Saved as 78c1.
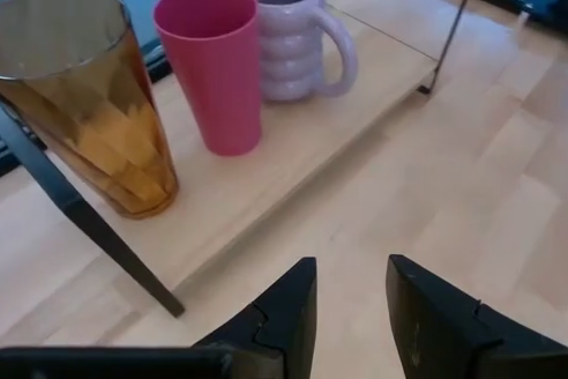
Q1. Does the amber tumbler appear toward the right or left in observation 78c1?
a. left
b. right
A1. a

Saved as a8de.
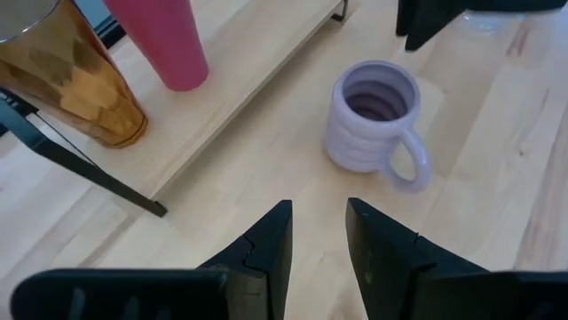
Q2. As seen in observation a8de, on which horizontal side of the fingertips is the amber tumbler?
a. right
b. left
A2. b

